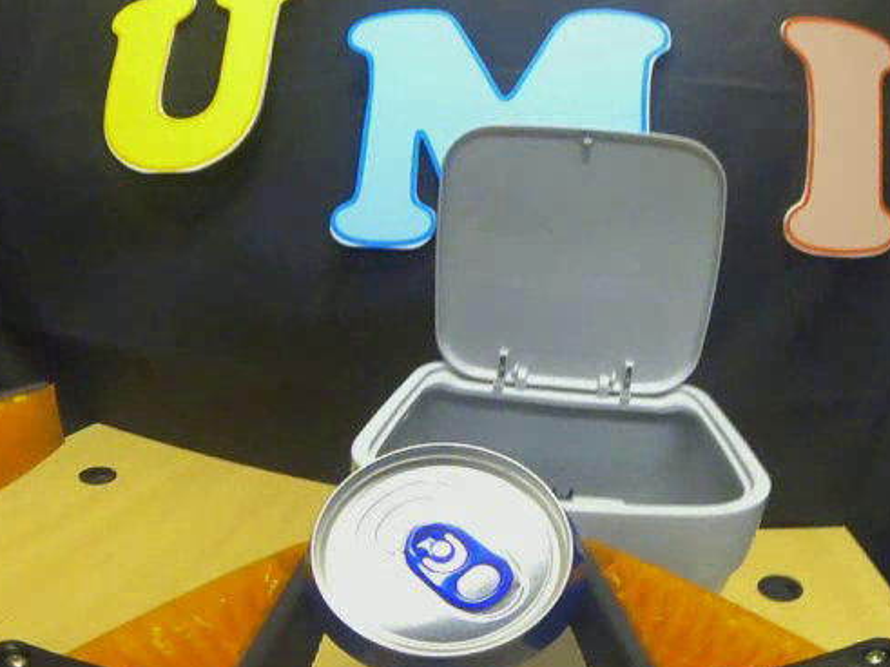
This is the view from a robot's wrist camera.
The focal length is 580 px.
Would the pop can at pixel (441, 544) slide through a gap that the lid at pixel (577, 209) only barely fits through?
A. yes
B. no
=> A
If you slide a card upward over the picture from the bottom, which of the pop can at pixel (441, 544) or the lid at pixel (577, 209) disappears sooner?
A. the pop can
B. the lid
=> A
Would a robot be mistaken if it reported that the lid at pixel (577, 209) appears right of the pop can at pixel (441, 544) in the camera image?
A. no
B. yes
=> A
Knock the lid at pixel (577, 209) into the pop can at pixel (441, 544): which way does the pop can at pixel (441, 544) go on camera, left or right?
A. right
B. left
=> B
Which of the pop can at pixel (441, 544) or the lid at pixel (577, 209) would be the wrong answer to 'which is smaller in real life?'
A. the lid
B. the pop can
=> A
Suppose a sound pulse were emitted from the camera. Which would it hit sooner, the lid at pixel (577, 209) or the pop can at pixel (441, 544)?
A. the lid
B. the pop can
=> B
